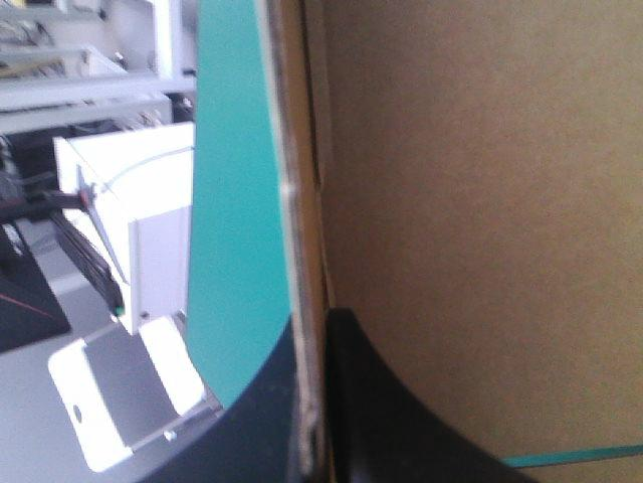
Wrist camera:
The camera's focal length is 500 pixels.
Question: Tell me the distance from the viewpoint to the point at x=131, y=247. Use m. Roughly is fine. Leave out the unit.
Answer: 1.21

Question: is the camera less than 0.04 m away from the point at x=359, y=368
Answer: no

